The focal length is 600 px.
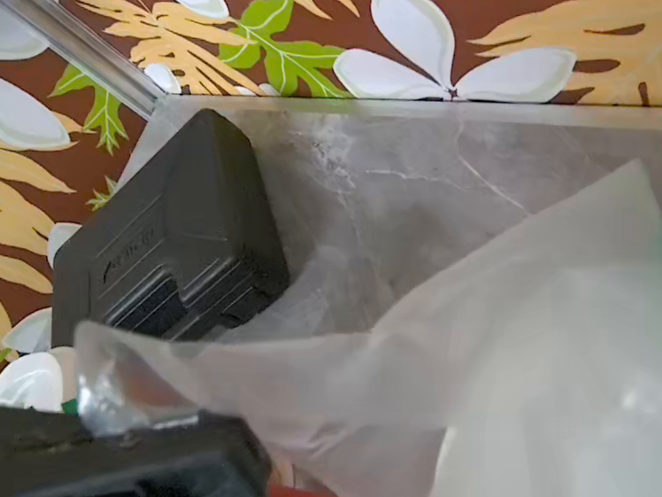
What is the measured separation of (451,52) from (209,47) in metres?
0.29

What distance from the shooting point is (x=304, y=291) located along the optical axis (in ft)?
1.55

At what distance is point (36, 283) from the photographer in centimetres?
76.0

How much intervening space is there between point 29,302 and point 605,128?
68.6cm

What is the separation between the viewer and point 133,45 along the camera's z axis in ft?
2.34

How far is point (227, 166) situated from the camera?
1.652 ft

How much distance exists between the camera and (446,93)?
0.48 m

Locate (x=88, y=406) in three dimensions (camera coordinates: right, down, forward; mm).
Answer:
(-44, 27, 108)

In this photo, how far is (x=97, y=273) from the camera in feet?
1.80

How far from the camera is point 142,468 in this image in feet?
0.31

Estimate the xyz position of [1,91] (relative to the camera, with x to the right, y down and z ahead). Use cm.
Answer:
(-37.6, -16.6, 69.8)

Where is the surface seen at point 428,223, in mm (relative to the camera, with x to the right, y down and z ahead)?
(71, -16, 426)

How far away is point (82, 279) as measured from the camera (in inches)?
21.94

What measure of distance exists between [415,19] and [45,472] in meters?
0.39

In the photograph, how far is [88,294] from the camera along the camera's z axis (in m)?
0.54
